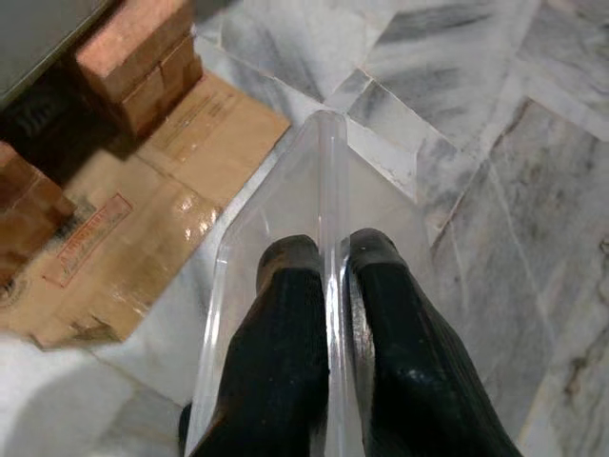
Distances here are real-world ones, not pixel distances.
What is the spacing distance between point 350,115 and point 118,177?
19.31 inches

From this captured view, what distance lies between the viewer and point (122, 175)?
70.2cm

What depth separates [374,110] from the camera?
2.813 ft

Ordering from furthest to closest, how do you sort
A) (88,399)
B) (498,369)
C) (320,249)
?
1. (498,369)
2. (88,399)
3. (320,249)

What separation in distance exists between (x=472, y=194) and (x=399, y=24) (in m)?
0.455

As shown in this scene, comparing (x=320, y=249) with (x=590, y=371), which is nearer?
(x=320, y=249)

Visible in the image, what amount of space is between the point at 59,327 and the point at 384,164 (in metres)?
0.675

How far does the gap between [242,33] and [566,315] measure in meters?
0.946

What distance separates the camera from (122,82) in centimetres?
57.4

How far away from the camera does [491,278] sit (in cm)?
81.2

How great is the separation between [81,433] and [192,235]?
1.141 ft

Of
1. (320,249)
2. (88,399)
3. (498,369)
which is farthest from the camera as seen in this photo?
(498,369)

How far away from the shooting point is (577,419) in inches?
30.60

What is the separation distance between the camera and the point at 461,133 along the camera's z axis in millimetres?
886

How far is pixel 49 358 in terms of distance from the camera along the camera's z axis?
0.599m

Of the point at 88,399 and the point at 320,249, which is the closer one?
the point at 320,249

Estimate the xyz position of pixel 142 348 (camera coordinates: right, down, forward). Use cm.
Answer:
(-26.2, 20.8, 62.6)

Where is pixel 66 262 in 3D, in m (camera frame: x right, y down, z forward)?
(-0.395, 0.067, 0.640)

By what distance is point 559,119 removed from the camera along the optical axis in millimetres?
945

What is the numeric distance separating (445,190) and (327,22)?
1.575 ft

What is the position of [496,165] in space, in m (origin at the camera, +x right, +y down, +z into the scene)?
(0.452, -0.133, 0.883)

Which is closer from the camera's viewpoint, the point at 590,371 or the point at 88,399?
the point at 88,399

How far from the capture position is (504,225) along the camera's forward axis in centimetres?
85.0
